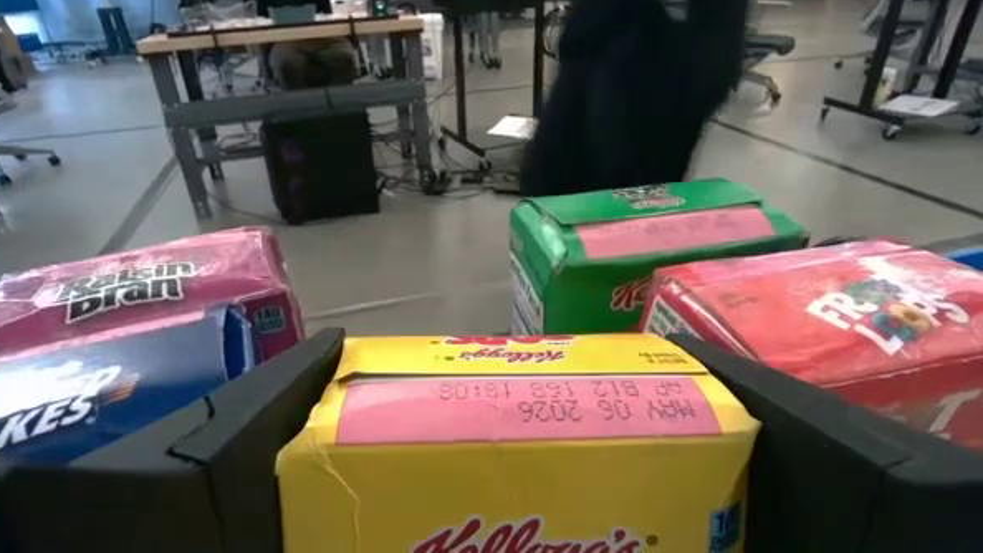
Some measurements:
In the plane at right angles to the fingers, the tool must move to align with the green box at pixel column 594, row 239 by 3 cm right and 1 cm up.
Expressed in the hand's own frame, the displacement to the pink box at pixel column 83, row 302 is 10 cm left, 0 cm up and 2 cm forward.
From the lens, the yellow box at pixel column 495, row 444 is about 7 cm away.
Depth-wise, along the approach, the green box at pixel column 594, row 239 lies in front of the fingers by 5 cm.
